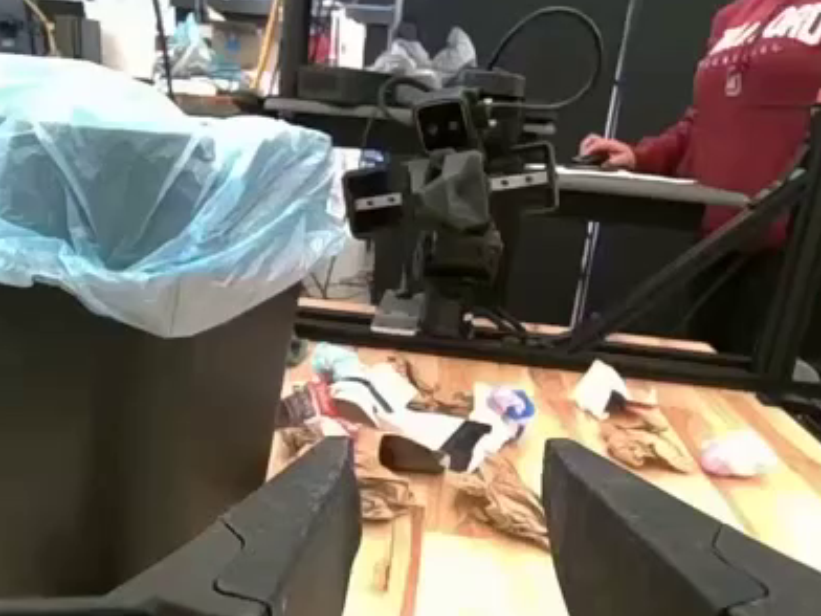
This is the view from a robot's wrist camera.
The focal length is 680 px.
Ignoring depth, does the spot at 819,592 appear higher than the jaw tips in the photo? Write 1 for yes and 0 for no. 0.
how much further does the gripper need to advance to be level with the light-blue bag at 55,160 I'd say 14.0 cm.
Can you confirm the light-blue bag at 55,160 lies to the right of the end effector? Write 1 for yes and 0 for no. 0
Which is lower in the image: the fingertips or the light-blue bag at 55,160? The fingertips are lower in the image.
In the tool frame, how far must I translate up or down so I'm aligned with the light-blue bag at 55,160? It's 4.0 cm up.
